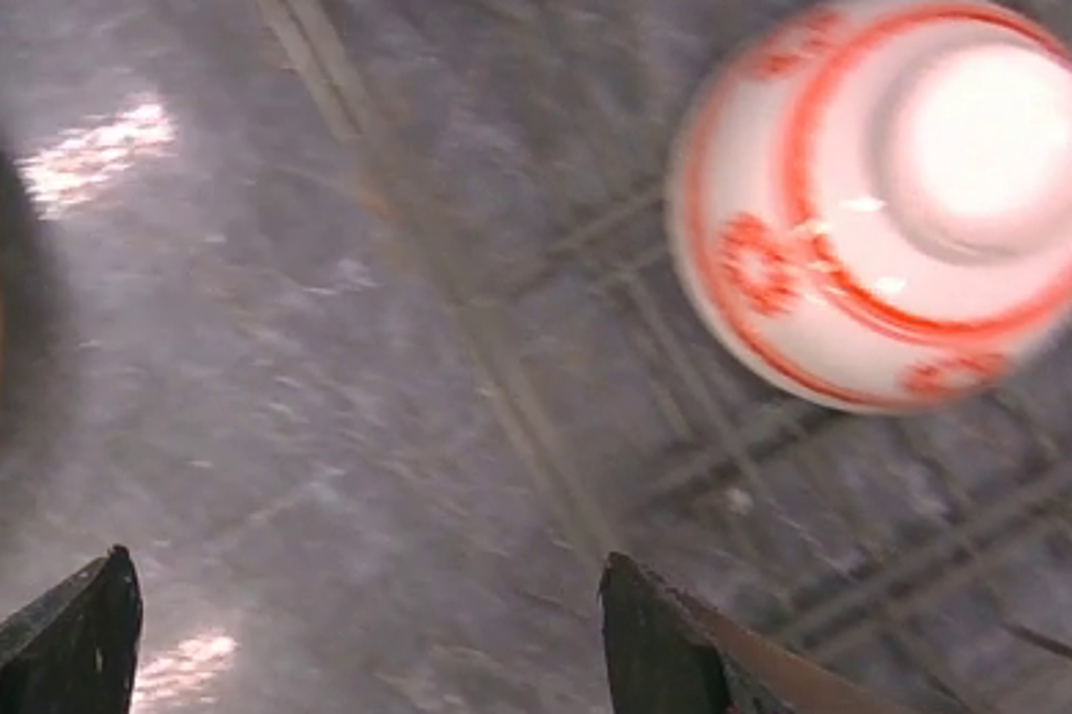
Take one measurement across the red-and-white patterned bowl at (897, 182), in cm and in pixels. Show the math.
Physical span ≈ 10.4 cm
Edges: (783, 26), (1011, 369)
Span in the image = √((1011 − 783)² + (369 − 26)²) = 412 px
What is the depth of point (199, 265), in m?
0.300
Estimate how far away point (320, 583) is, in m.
0.311
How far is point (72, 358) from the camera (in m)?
0.301
